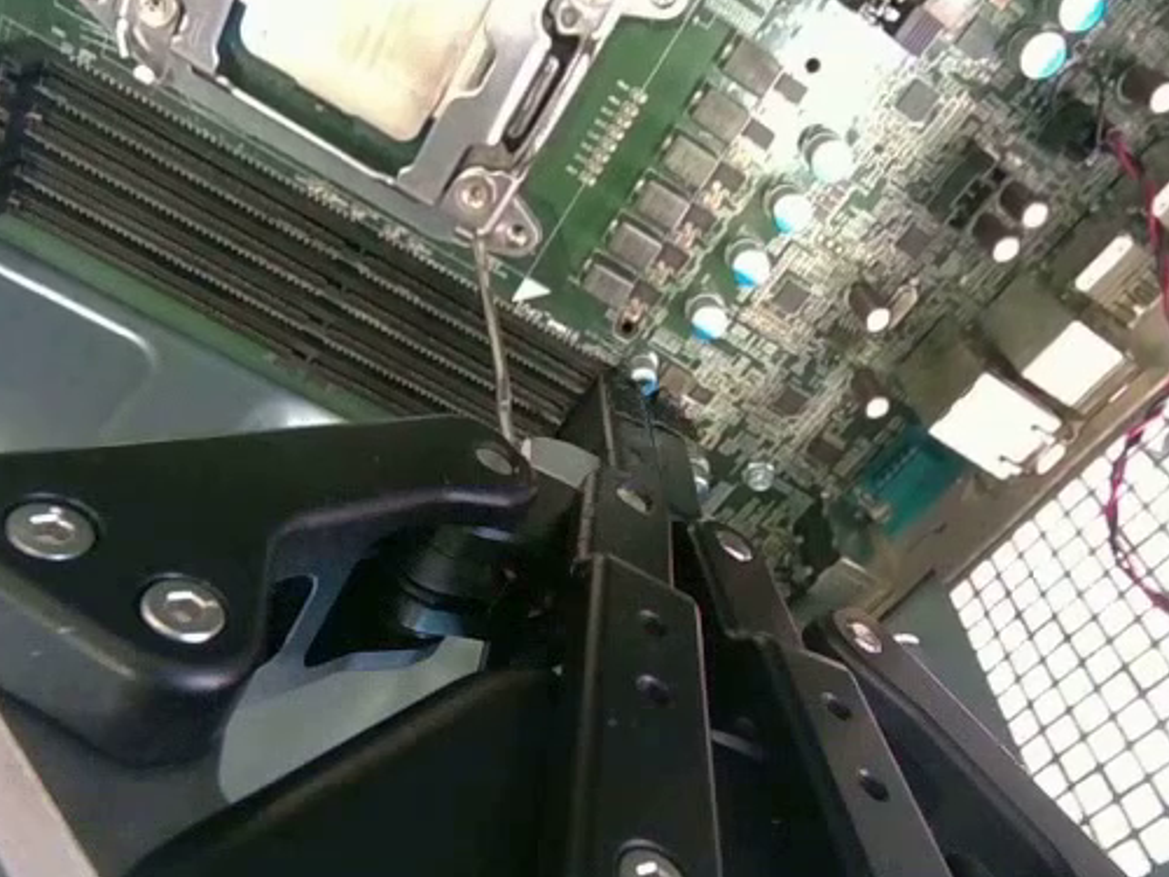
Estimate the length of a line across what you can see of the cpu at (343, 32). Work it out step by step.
Physical size ≈ 4.5 cm
Endpoints: (241, 32), (478, 32)
Size in pixels = 478 - 241 = 237 px
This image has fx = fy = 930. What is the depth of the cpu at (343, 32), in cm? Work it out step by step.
Depth = focal length * physical size / size in pixels = 930 * 4.5 / 237 = 17.7 cm
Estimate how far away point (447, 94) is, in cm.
18.0
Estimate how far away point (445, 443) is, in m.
0.108
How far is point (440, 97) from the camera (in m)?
0.180
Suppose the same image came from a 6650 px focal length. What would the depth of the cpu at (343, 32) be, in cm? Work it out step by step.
Depth = focal length * physical size / size in pixels = 6650 * 4.5 / 237 = 126.3 cm
